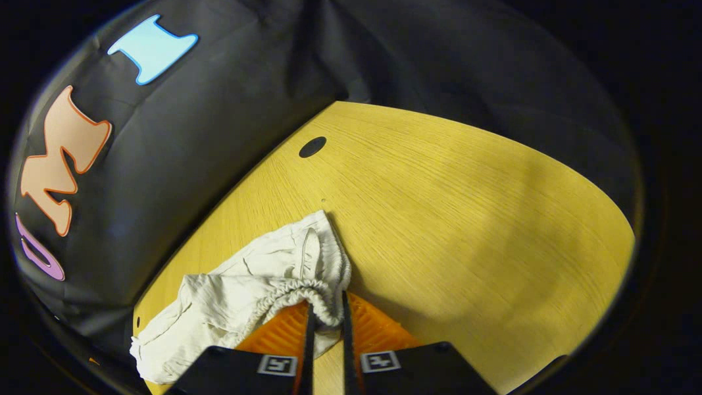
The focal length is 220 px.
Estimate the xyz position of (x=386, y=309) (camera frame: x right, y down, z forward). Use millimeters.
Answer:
(28, 89, 130)

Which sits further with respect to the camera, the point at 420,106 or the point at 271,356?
the point at 420,106

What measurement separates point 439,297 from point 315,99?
1.351 ft

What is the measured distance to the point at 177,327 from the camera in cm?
16.3

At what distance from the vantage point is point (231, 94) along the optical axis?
0.891 ft

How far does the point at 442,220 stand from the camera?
0.519ft

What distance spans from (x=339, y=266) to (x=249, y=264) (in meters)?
0.114

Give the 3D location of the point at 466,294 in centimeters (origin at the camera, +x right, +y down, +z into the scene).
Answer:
(8.1, 7.2, 11.4)

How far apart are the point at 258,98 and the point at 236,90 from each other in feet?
0.145

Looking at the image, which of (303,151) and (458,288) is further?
(303,151)

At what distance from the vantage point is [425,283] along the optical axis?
13.3 cm

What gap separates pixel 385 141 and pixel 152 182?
397 millimetres

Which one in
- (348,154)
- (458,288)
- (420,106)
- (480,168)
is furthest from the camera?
(420,106)

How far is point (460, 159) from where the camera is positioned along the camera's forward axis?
0.610 ft

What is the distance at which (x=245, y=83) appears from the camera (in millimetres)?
276

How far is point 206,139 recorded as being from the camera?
288 mm

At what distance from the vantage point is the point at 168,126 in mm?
230
